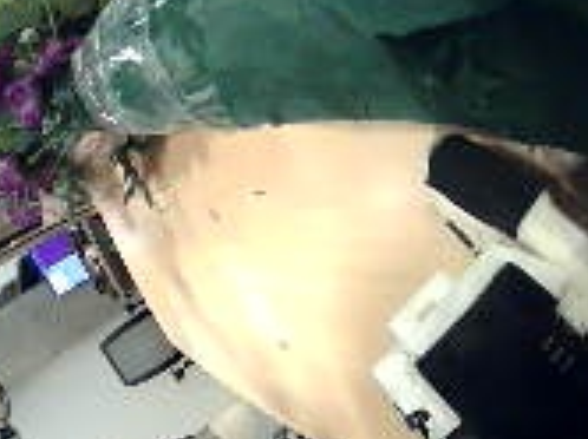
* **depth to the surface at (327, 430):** 21 centimeters
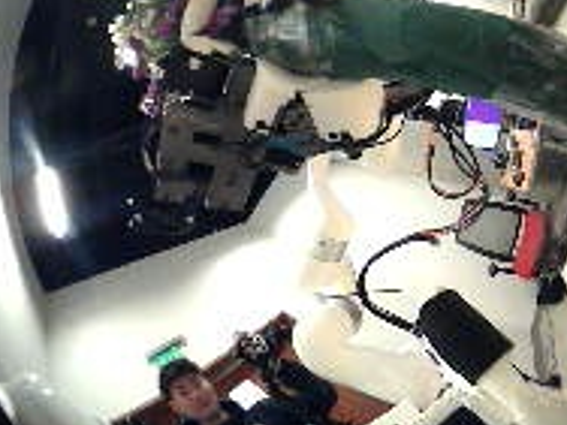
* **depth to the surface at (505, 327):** 119 centimeters
